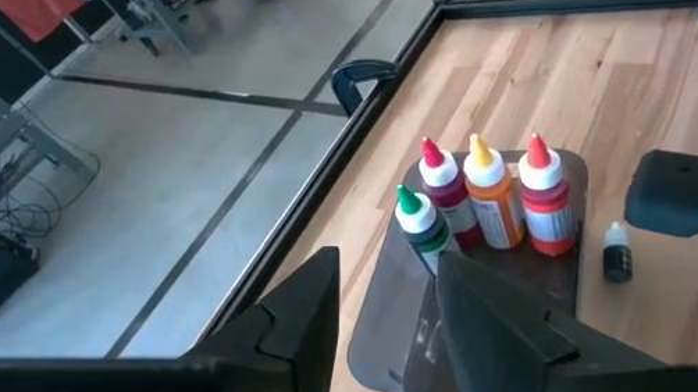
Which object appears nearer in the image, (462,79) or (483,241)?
(483,241)

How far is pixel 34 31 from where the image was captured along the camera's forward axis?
12.518 feet

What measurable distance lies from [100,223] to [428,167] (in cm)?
249.3

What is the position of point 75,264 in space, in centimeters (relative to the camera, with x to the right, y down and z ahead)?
(-137.9, 34.8, 228.0)

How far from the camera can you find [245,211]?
6.381 ft

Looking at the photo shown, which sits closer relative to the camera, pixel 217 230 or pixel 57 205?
pixel 217 230

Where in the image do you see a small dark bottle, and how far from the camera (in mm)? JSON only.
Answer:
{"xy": [618, 252], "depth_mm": 335}

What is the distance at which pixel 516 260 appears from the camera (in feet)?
1.219

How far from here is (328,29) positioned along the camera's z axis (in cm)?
266.6

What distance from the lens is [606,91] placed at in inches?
17.73

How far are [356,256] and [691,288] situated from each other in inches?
10.82

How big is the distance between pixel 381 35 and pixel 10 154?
233.2 centimetres

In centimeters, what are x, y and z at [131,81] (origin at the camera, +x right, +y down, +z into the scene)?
(-166.3, -87.8, 344.8)

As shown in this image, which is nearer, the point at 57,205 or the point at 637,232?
the point at 637,232

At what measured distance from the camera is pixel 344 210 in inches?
19.74

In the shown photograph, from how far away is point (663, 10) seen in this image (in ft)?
1.587

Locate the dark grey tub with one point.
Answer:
[388,321]

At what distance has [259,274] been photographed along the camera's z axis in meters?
0.480

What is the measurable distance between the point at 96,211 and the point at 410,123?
2.462m
